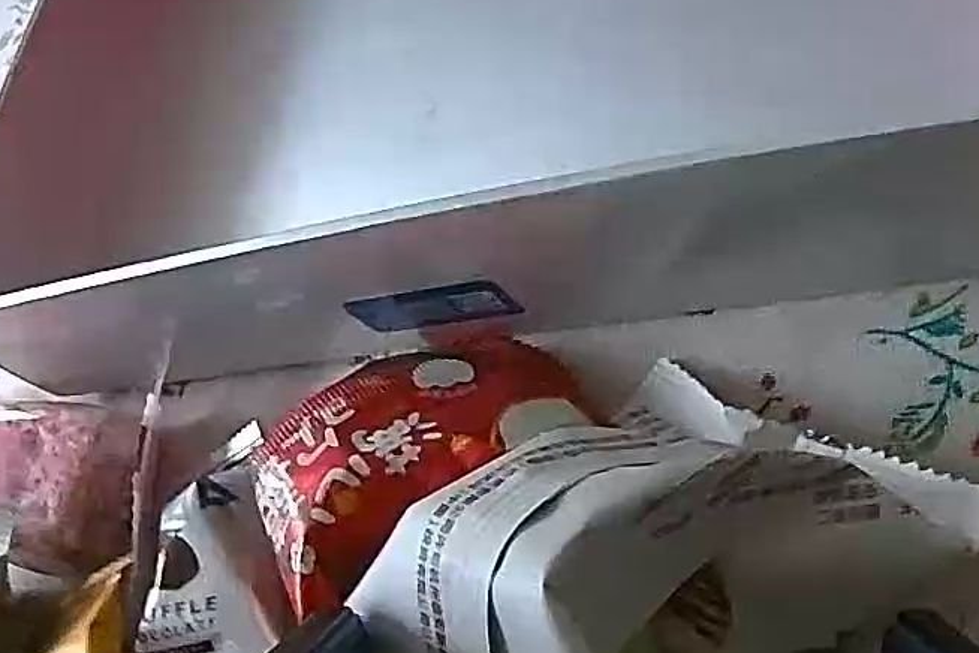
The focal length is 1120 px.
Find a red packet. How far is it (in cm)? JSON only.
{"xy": [394, 462], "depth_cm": 17.3}
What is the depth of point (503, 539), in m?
0.119
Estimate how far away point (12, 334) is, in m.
0.217
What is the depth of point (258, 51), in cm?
27.7
